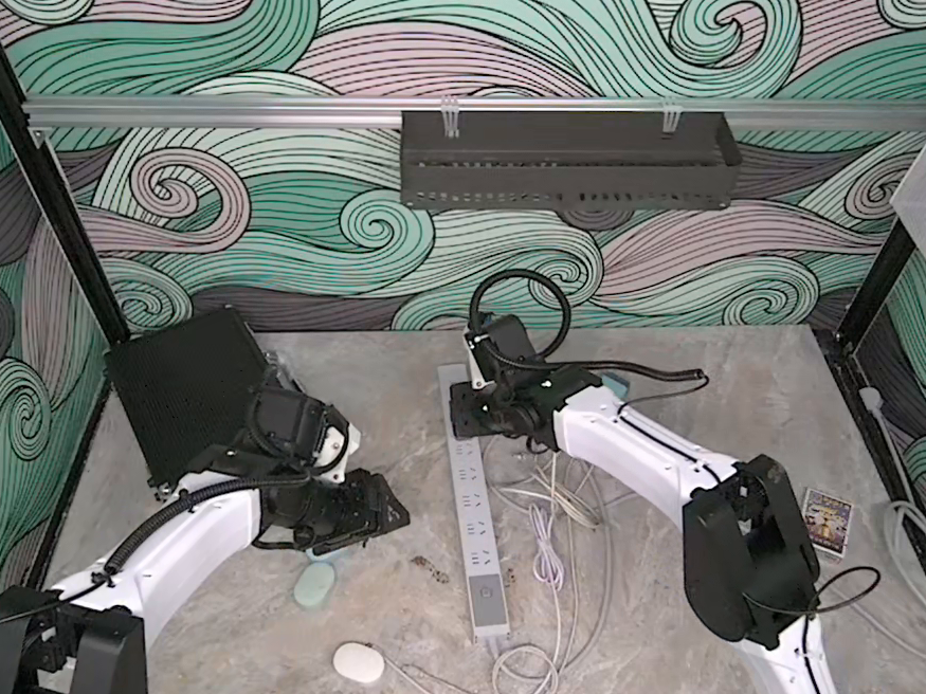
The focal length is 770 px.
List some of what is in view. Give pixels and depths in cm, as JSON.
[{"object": "white earbud case", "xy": [359, 661], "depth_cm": 87.6}, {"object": "lavender coiled cable", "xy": [547, 563], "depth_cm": 95.5}]
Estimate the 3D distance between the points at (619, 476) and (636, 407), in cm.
6.5
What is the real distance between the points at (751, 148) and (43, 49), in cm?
90.2
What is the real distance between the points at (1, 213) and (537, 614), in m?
0.831
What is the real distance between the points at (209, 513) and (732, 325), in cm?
96.4
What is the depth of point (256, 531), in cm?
63.7
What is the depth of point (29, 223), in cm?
102.6
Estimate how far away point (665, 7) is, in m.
0.888
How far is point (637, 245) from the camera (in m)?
1.158
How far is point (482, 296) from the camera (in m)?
0.815
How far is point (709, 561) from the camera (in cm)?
58.7
